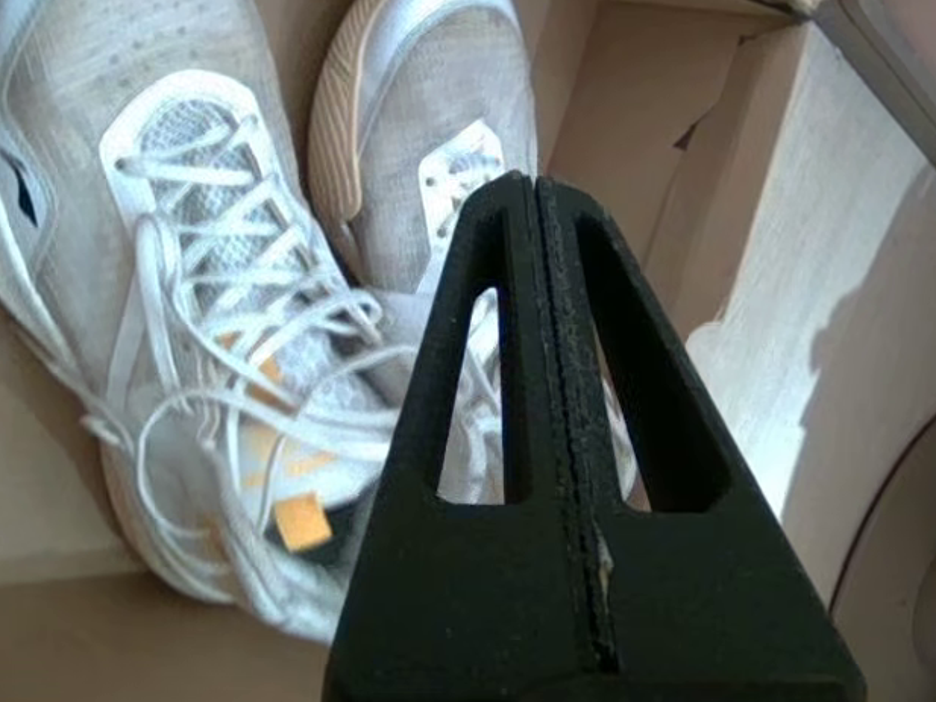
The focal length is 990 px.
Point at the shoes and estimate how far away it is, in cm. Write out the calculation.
Pixel: (143, 149)
Opposite edges: (20, 328), (308, 208)
Span in pixels = sqrt((308 - 20)^2 + (328 - 208)^2) = 312 px
Actual span ≈ 9.6 cm
Depth = focal length * actual span / span in pixels = 990 * 9.6 / 312 = 30.5 cm
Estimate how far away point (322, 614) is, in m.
0.324
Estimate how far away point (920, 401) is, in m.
0.812
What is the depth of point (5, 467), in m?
0.345
